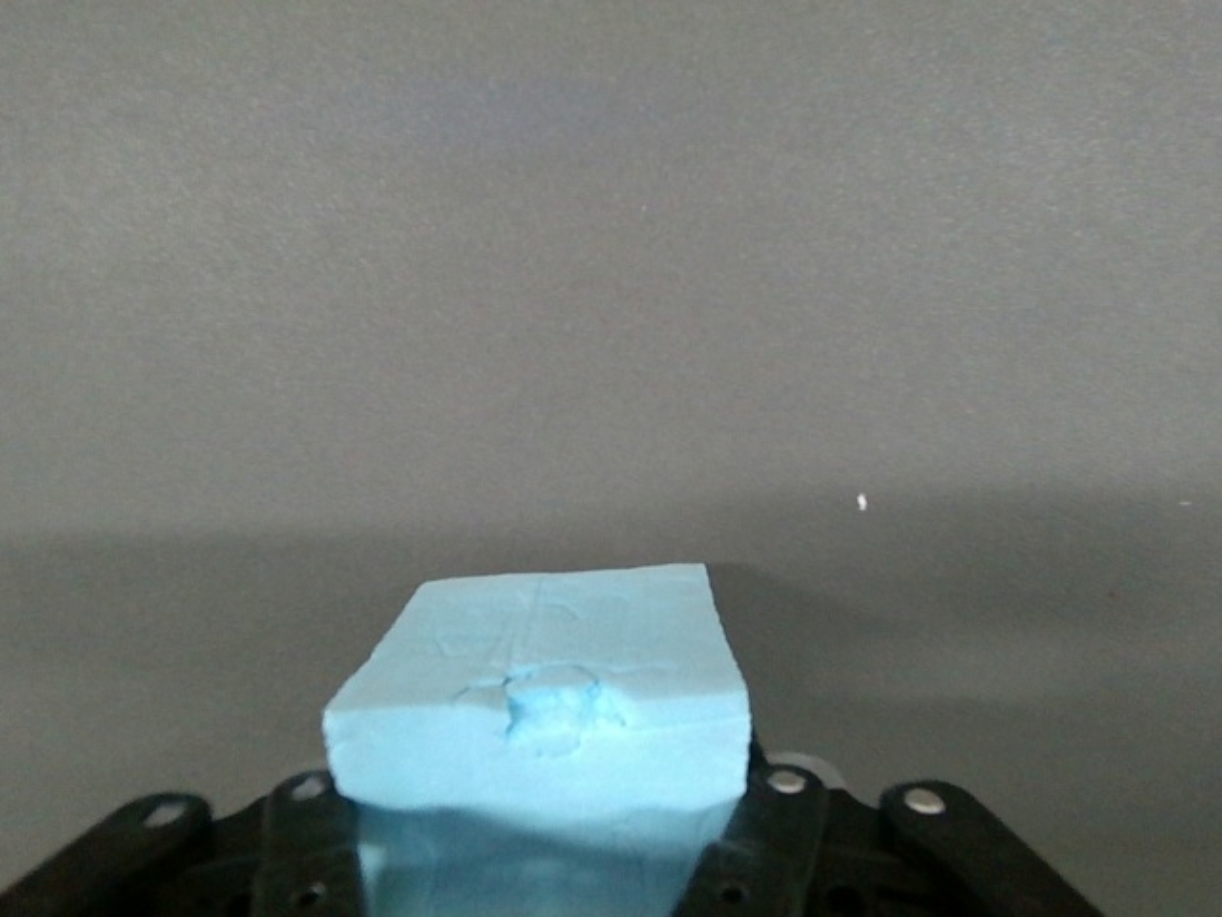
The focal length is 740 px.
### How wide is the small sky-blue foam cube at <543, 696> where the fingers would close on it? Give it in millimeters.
60

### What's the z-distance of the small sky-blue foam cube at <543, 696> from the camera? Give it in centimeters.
10.5

